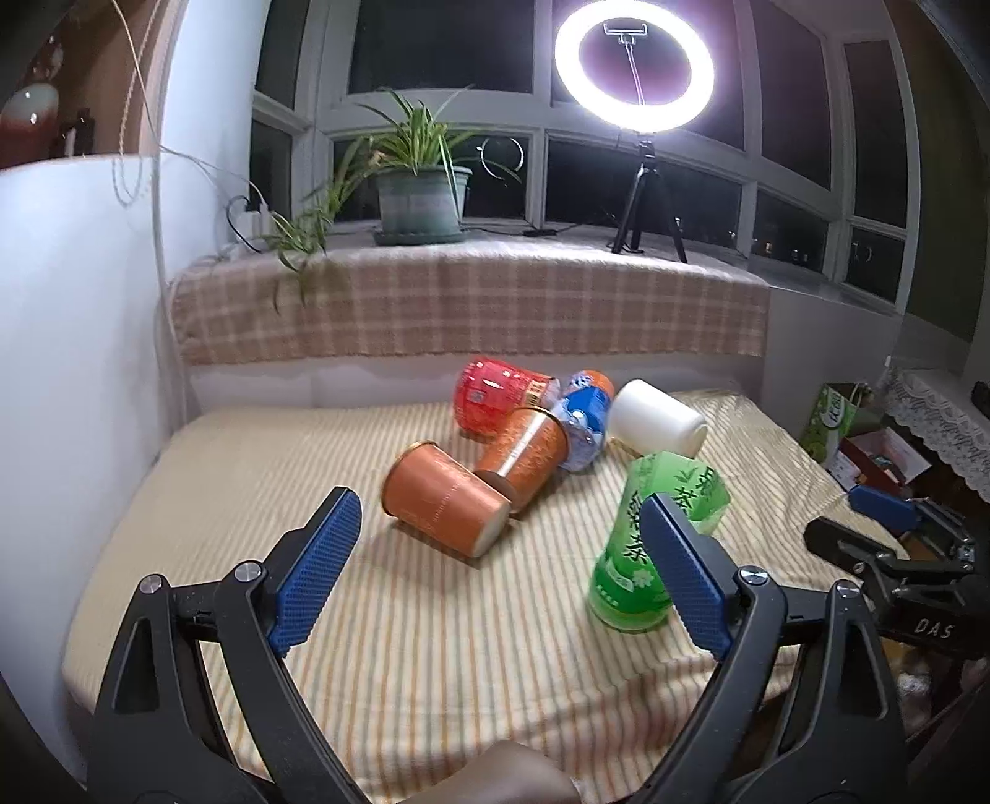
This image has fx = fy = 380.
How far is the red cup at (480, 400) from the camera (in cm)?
40.2
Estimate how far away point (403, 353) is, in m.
0.476
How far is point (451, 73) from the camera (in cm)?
87.1
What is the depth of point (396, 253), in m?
0.430
